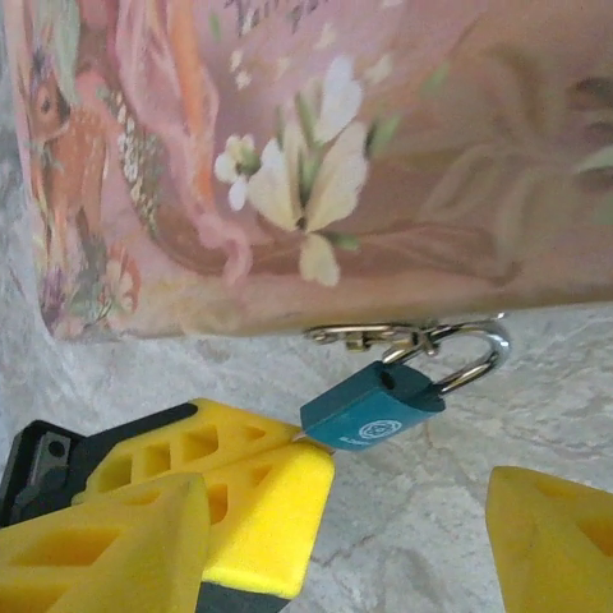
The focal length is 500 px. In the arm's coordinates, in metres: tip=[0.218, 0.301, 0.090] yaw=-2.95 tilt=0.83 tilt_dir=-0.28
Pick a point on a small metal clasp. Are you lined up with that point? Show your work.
Small metal clasp: at (360, 335)
Where the gripper would land, going straight down: (521, 407)
Error right in the image ≈ 0.004 m
Error up in the image ≈ 0.031 m
Image right, in the arm's axes = (cos(yaw), sin(yaw)) = (cos(-2.95), sin(-2.95)) = (-0.982, -0.190)
Image up, in the arm's axes = (-sin(yaw), cos(yaw)) = (0.190, -0.982)
Move = error right × image right + error up × image up = 0.004 × (-0.982, -0.190) + 0.031 × (0.190, -0.982) = (0.002, -0.031) m
New position = tip + move = (0.218, 0.301) + (0.002, -0.031) = (0.220, 0.270) m
Distance to move = √(0.002² + (-0.031)²) = 0.031 m
Lined up (within 0.02 m)? 0.031 ≥ 0.02, so no
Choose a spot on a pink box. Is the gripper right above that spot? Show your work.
Pink box: at (379, 153)
Where the gripper would land, going straight down: (521, 407)
Error right in the image ≈ 0.017 m (as if seen from straight overhead; perspective puts the point's pixel left of the landing spot)
Error up in the image ≈ 0.059 m
Image right, in the arm's axes = (cos(yaw), sin(yaw)) = (cos(-2.95), sin(-2.95)) = (-0.982, -0.190)
Image up, in the arm's axes = (-sin(yaw), cos(yaw)) = (0.190, -0.982)
Move = error right × image right + error up × image up = 0.017 × (-0.982, -0.190) + 0.059 × (0.190, -0.982) = (-0.005, -0.061) m
New position = tip + move = (0.218, 0.301) + (-0.005, -0.061) = (0.213, 0.240) m
Distance to move = √((-0.005)² + (-0.061)²) = 0.061 m
Lined up (within 0.02 m)? 0.061 ≥ 0.02, so no
